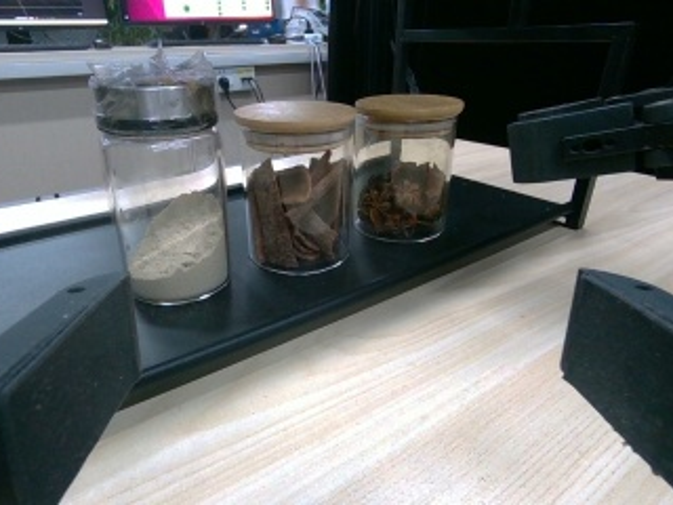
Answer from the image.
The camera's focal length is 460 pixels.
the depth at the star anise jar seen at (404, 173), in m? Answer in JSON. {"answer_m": 0.282}
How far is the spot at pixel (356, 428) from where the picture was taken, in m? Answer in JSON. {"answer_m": 0.174}
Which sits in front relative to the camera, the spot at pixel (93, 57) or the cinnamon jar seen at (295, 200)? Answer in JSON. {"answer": "cinnamon jar seen at (295, 200)"}
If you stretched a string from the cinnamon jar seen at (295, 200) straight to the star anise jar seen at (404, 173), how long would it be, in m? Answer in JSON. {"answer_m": 0.077}
